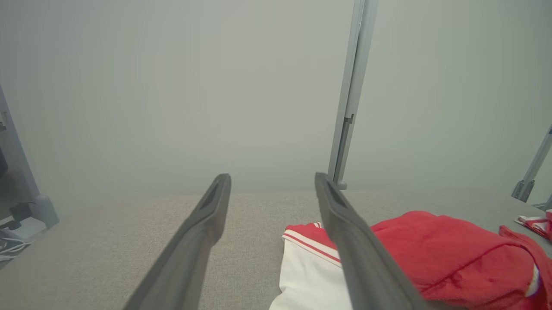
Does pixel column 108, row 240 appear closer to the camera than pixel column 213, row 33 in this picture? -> Yes.
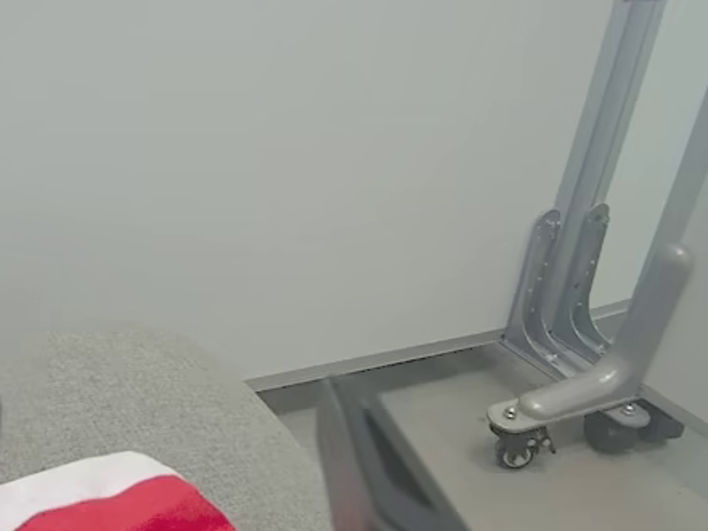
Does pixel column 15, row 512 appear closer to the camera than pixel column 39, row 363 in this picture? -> Yes.
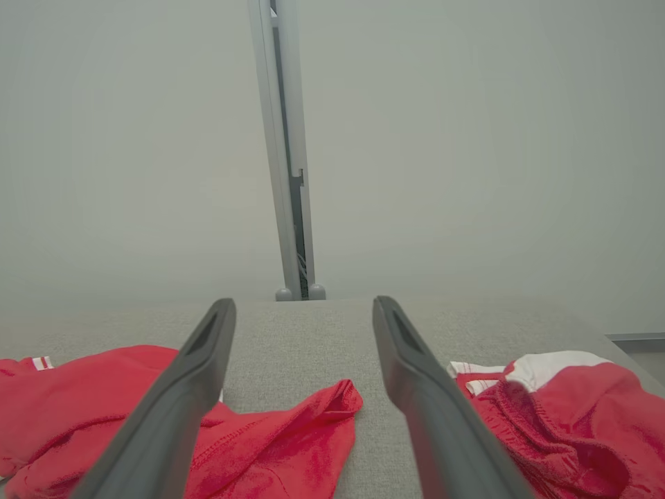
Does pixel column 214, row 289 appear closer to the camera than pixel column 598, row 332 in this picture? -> No.
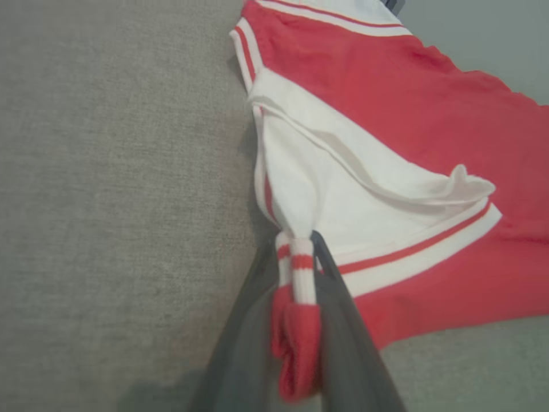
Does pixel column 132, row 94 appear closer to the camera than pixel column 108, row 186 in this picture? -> No.
